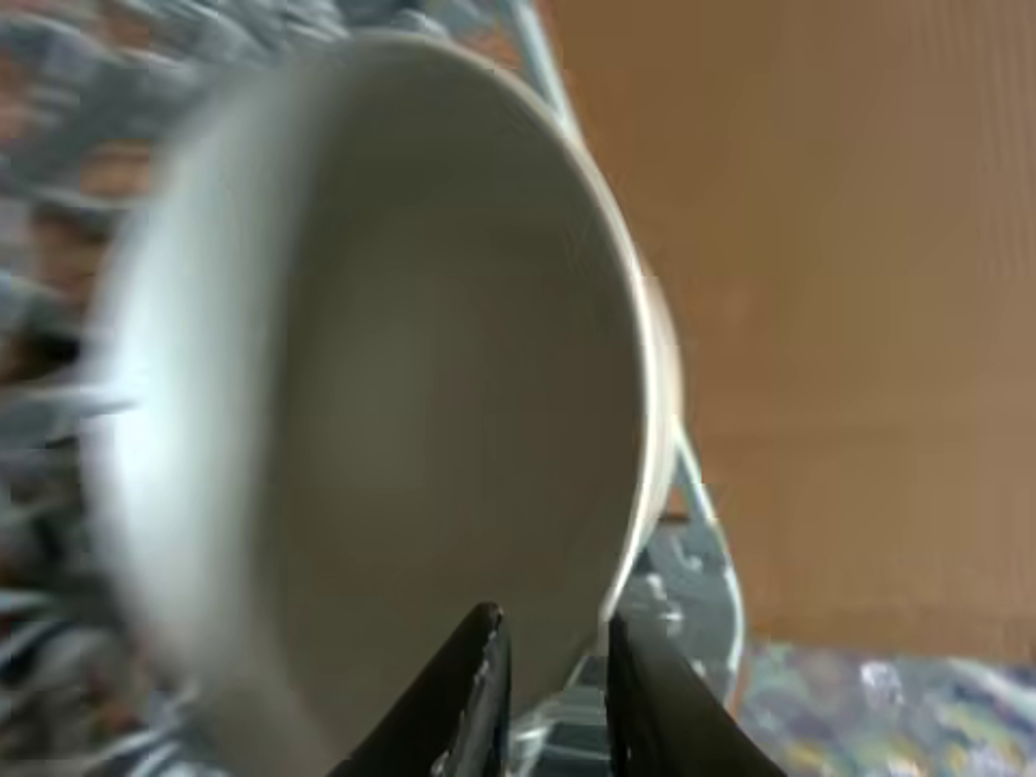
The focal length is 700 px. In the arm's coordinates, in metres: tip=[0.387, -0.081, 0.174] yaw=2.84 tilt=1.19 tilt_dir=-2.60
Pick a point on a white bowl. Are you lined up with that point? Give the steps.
White bowl: pixel (372, 367)
Spot straight below the gripper: (16, 631)
Offset right in the picture: about 0.025 m
Offset up in the picture: about 0.061 m
Picture right, in the arm's axes = (cos(yaw), sin(yaw)) = (cos(2.84), sin(2.84)) = (-0.955, 0.297)
Picture up, in the arm's axes = (-sin(yaw), cos(yaw)) = (-0.297, -0.955)
Move = offset right * picture right + offset up * picture up = 0.025 * (-0.955, 0.297) + 0.061 * (-0.297, -0.955) = (-0.042, -0.051) m
Goal = tip + move = (0.387, -0.081) + (-0.042, -0.051) = (0.345, -0.132) m
Distance to move = sqrt((-0.042)^2 + (-0.051)^2) = 0.066 m
Lined up (within 0.02 m)? 0.066 >= 0.02, so no
